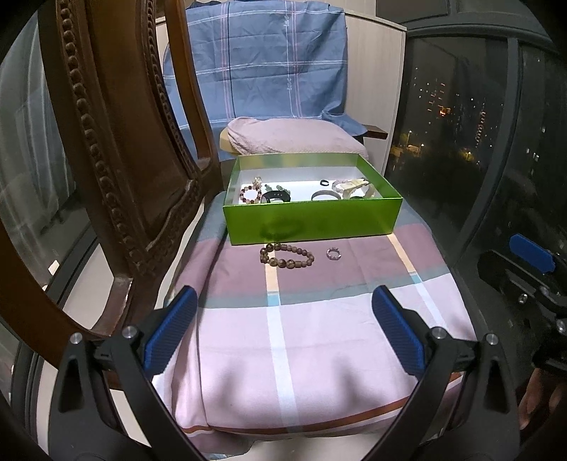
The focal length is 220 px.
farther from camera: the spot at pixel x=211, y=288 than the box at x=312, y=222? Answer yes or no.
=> no
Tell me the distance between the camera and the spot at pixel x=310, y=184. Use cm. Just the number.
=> 48.1
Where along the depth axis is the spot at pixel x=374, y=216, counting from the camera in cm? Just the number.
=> 31.9
